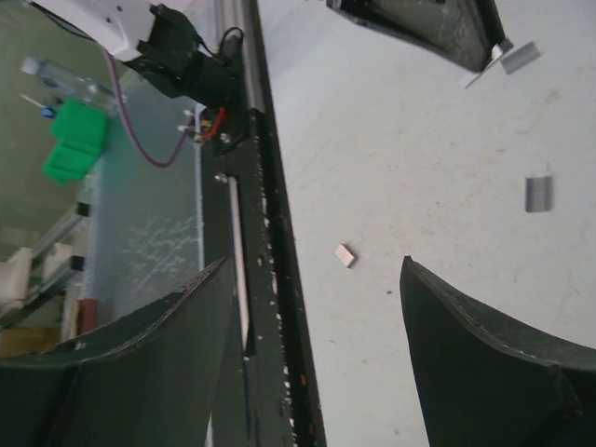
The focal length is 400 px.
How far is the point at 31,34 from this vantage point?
1.312 metres

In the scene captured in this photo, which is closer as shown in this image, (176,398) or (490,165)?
(176,398)

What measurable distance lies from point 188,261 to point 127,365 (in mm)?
503

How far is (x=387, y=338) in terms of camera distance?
12.94 inches

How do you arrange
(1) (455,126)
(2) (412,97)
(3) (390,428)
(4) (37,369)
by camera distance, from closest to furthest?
(4) (37,369) → (3) (390,428) → (1) (455,126) → (2) (412,97)

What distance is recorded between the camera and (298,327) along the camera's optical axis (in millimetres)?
403

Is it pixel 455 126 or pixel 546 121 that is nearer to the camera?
pixel 546 121

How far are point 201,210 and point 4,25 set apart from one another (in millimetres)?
1207

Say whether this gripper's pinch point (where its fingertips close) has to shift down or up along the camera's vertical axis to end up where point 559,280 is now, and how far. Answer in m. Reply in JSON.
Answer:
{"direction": "down", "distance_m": 0.021}

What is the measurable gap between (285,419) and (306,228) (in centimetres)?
18.7

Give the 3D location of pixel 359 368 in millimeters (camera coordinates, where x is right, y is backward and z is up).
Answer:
(53, -341, -124)

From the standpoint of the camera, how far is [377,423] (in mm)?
316

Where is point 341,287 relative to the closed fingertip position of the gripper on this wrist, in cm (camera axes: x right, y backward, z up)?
(3.4, -22.6, -4.3)

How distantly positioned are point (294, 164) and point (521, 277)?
0.272 m

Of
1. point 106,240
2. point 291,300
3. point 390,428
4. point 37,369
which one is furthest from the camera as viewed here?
point 106,240

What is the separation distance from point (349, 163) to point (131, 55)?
28.9cm

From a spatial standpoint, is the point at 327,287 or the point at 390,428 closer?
the point at 390,428

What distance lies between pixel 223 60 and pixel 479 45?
1.662 ft

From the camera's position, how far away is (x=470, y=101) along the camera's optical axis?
13.00 inches

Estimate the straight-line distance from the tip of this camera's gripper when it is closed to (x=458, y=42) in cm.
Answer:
13.2

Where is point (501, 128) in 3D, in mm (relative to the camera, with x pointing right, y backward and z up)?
(160, -306, 75)

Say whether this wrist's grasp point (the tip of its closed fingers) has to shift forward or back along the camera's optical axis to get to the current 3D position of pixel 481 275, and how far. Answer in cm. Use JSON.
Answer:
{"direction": "forward", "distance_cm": 14.0}

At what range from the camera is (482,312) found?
93 millimetres

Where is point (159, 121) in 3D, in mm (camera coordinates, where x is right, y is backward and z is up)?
(-252, -747, 186)

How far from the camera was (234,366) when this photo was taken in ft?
1.441

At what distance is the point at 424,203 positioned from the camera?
1.106 ft

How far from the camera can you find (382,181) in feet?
1.223
